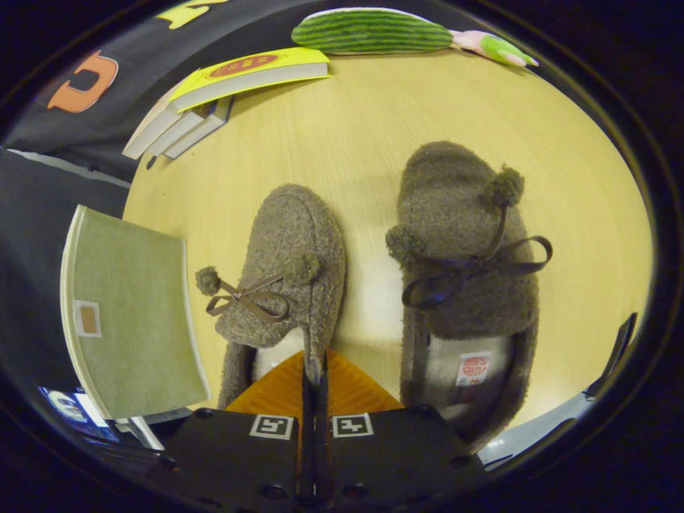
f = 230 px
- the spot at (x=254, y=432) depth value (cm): 5.0
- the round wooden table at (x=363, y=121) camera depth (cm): 23.1
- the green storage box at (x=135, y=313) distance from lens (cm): 17.1
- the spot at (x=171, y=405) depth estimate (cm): 15.7
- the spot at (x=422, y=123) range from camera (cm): 20.6
